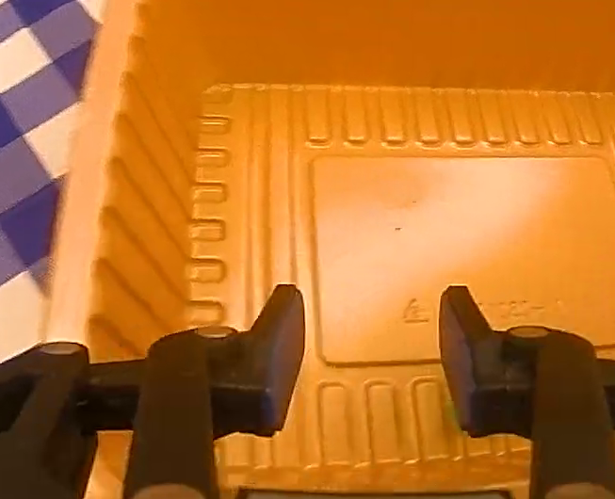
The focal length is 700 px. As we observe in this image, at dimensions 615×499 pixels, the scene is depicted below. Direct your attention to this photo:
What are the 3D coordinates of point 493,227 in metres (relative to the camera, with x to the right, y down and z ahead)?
(0.071, -0.008, 0.264)

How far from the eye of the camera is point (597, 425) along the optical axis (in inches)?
2.94

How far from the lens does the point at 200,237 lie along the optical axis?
25.4 cm

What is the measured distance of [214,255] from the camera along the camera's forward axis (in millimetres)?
251

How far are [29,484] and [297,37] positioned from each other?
23.6 cm

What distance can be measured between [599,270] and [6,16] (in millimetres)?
289

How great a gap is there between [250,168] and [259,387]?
0.18 m

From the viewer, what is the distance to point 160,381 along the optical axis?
0.294 ft

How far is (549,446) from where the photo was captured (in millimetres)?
72

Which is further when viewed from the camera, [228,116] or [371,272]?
[228,116]

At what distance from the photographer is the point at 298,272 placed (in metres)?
0.25

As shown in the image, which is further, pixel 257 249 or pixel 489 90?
pixel 489 90

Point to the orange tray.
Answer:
[112,137]

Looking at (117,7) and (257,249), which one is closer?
(117,7)

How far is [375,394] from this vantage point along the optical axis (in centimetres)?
23.0

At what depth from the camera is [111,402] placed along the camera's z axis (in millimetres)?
94

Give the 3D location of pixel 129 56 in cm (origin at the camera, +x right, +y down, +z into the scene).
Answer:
(-5.8, -6.0, 21.3)

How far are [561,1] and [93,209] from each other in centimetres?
20.4
